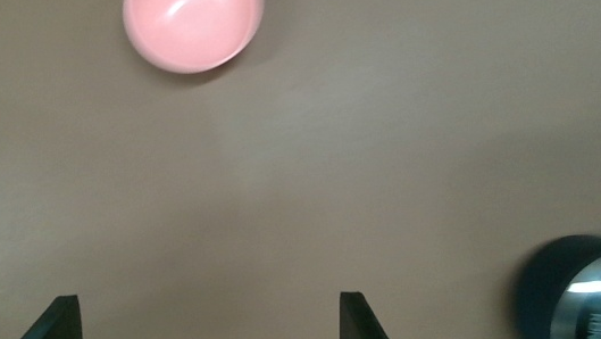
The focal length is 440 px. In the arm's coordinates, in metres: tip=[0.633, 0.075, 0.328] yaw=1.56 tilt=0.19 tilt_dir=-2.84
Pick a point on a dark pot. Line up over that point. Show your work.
Dark pot: at (567, 305)
Spot straight below the gripper: (246, 213)
Error right in the picture ≈ 0.296 m
Error up in the picture ≈ -0.077 m
Picture right, in the arm's axes = (cos(yaw), sin(yaw)) = (cos(1.56), sin(1.56)) = (0.011, 1.000)
Picture up, in the arm's axes = (-sin(yaw), cos(yaw)) = (-1.000, 0.011)
Move = error right × picture right + error up × picture up = 0.296 × (0.011, 1.000) + (-0.077) × (-1.000, 0.011) = (0.080, 0.295) m
Target = tip + move = (0.633, 0.075) + (0.080, 0.295) = (0.713, 0.370) m
Length of the move = √(0.080² + 0.295²) = 0.306 m
Lined up before the move (within 0.02 m)? 0.306 ≥ 0.02, so no
